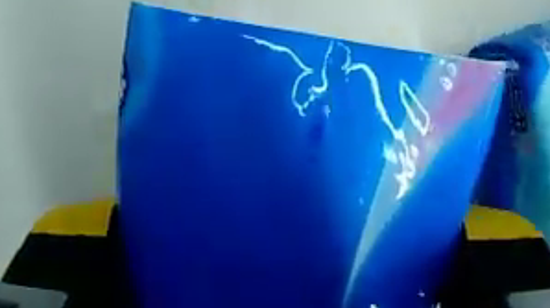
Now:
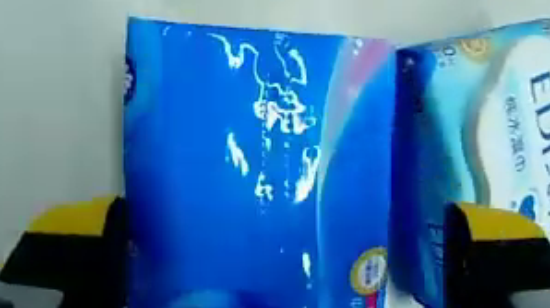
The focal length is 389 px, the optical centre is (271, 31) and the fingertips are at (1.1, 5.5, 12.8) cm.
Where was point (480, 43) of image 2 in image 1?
out of view
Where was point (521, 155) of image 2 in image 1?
out of view
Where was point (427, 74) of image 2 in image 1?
[537, 85]
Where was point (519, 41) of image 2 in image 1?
out of view
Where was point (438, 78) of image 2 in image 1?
[549, 90]
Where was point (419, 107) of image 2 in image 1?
[523, 126]
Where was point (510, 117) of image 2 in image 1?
out of view
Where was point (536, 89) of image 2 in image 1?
out of view
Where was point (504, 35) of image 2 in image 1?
out of view
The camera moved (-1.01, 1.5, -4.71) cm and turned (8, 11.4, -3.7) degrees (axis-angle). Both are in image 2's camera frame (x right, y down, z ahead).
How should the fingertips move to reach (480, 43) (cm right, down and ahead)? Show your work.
In image 1: out of view, so can't triangulate
Depth by eye ≈ 15.0 cm
Right of the camera ≈ 9.0 cm
Down from the camera ≈ 0.5 cm
Offset = (right, down, depth) - fingertips = (9.0, 0.5, 15.0) - (1.1, 5.5, 12.8) = (7.9, -5.0, 2.2) cm
Would closing now pinch that exact spot? no
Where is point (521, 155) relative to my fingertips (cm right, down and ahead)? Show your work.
In image 1: out of view, so can't triangulate
Depth by eye ≈ 13.5 cm
Right of the camera ≈ 10.7 cm
Down from the camera ≈ 5.3 cm
Offset = (right, down, depth) - fingertips = (10.7, 5.3, 13.5) - (1.1, 5.5, 12.8) = (9.6, -0.2, 0.7) cm
Would closing now pinch that exact spot? no
